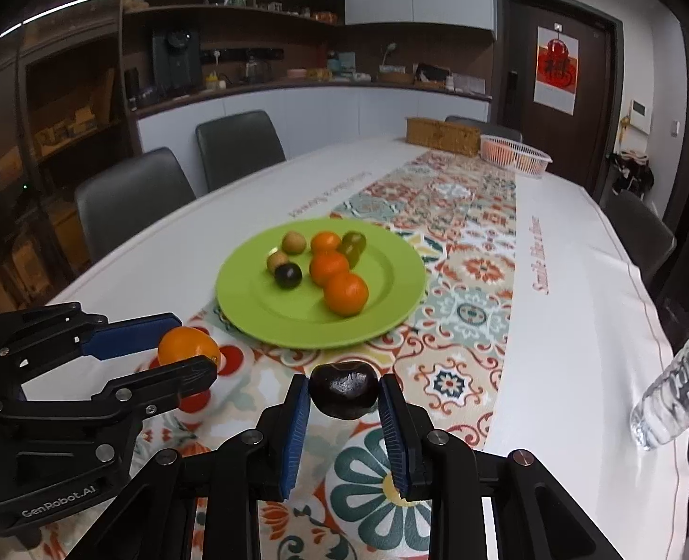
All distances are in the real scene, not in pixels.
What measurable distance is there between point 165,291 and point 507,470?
0.365m

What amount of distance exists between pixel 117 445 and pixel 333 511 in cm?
13.5

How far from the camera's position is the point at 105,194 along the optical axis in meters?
0.614

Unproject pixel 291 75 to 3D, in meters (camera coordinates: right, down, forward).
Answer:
(-0.329, -1.292, 1.486)

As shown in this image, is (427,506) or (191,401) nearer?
(427,506)

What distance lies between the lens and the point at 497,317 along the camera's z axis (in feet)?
0.879

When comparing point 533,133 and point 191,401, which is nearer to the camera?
point 191,401

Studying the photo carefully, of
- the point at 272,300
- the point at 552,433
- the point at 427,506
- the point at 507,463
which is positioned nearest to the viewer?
the point at 507,463

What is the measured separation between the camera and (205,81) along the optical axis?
1140 mm

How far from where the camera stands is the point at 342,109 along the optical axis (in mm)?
1645

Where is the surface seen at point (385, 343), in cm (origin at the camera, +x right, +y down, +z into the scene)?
(3.6, 5.4, 24.5)

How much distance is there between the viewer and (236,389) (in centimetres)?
20.7

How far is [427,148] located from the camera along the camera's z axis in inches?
35.08

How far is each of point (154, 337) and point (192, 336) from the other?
0.030m

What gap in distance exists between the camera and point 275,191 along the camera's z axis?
551 millimetres

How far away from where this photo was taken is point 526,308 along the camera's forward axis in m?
0.278

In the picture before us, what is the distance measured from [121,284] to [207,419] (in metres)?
0.273

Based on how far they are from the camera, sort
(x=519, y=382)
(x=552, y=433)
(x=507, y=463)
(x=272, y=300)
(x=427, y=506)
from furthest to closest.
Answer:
(x=272, y=300), (x=519, y=382), (x=552, y=433), (x=427, y=506), (x=507, y=463)

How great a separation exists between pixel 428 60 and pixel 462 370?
7.340 feet

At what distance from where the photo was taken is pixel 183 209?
1.640 ft

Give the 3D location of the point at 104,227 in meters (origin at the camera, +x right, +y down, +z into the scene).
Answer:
(-0.692, -0.169, 0.624)

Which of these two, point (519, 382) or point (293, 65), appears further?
point (293, 65)

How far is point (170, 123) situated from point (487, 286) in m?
1.086
